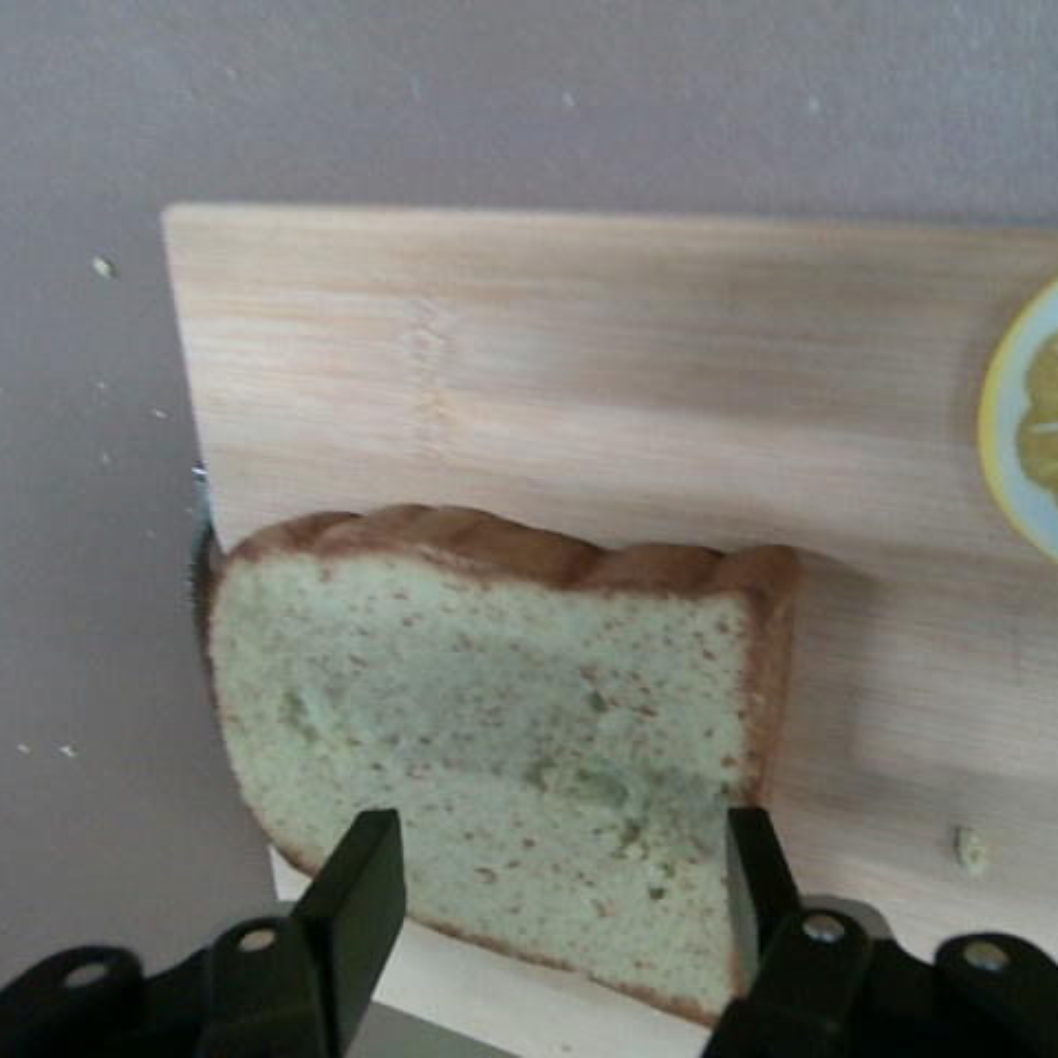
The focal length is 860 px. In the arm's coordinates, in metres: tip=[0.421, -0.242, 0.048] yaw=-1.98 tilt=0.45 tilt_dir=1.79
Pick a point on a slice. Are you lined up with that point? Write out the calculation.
Slice: pixel (558, 704)
Where the gripper would land: (603, 778)
Error right in the image ~ -0.009 m
Error up in the image ~ 0.017 m
Image right, in the arm's axes = (cos(yaw), sin(yaw)) = (cos(-1.98), sin(-1.98)) = (-0.398, -0.917)
Image up, in the arm's axes = (-sin(yaw), cos(yaw)) = (0.917, -0.398)
Move = error right * image right + error up * image up = -0.009 * (-0.398, -0.917) + 0.017 * (0.917, -0.398) = (0.019, 0.001) m
New position = tip + move = (0.421, -0.242) + (0.019, 0.001) = (0.440, -0.241) m
Distance to move = sqrt(0.019**2 + 0.001**2) = 0.019 m
Lined up (within 0.02 m)? 0.019 < 0.02, so yes
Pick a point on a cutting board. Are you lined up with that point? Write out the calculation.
Cutting board: pixel (611, 380)
Where the gripper would land: (603, 778)
Error right in the image ~ -0.004 m
Error up in the image ~ 0.082 m
Image right, in the arm's axes = (cos(yaw), sin(yaw)) = (cos(-1.98), sin(-1.98)) = (-0.398, -0.917)
Image up, in the arm's axes = (-sin(yaw), cos(yaw)) = (0.917, -0.398)
Move = error right * image right + error up * image up = -0.004 * (-0.398, -0.917) + 0.082 * (0.917, -0.398) = (0.077, -0.029) m
New position = tip + move = (0.421, -0.242) + (0.077, -0.029) = (0.498, -0.271) m
Distance to move = sqrt(0.077**2 + (-0.029)**2) = 0.082 m
Lined up (within 0.02 m)? 0.082 >= 0.02, so no
